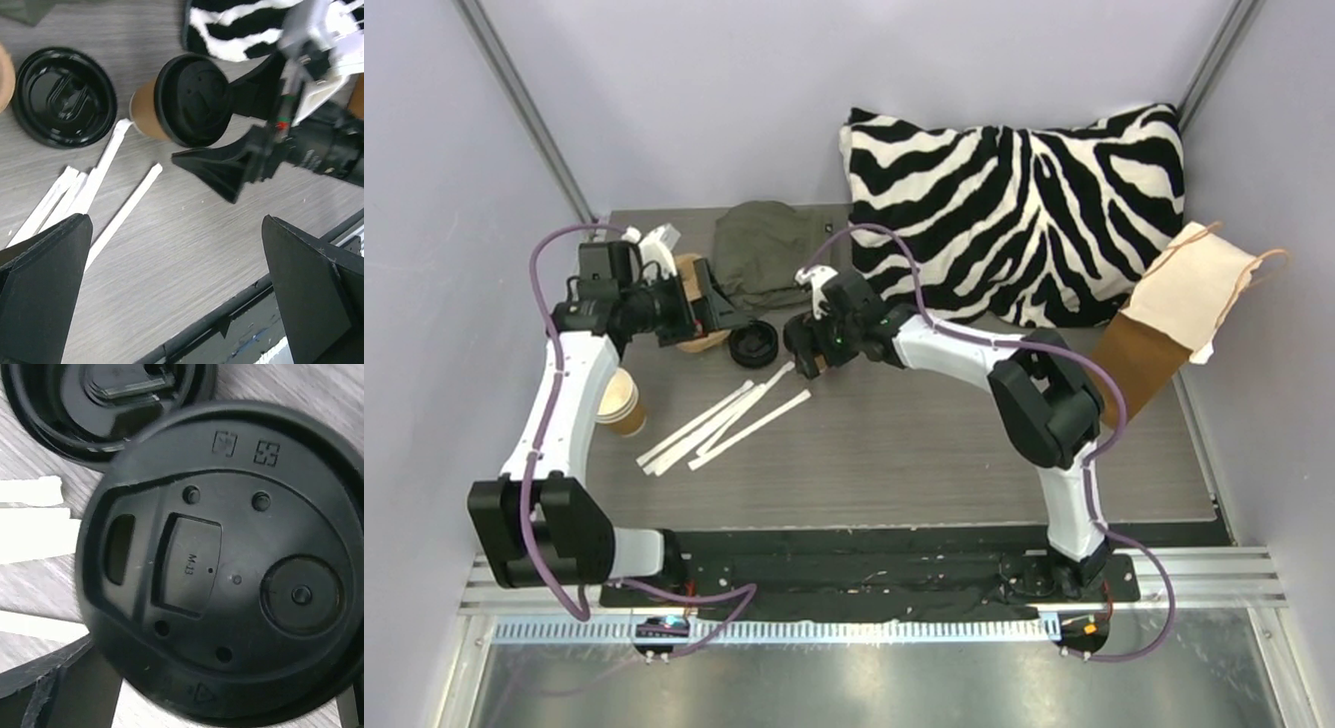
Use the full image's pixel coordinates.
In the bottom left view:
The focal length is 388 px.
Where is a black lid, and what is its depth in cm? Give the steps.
Pixel: (234, 559)
Edge pixels: (189, 718), (286, 409)
Span in the image = √((286 - 189)² + (718 - 409)²) = 324 px
Physical span ≈ 7.9 cm
Depth = focal length × physical span / span in the image = 388 × 7.9 / 324 = 9.5 cm
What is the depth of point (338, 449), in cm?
9.1
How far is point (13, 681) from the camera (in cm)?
8.7
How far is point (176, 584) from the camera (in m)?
0.097
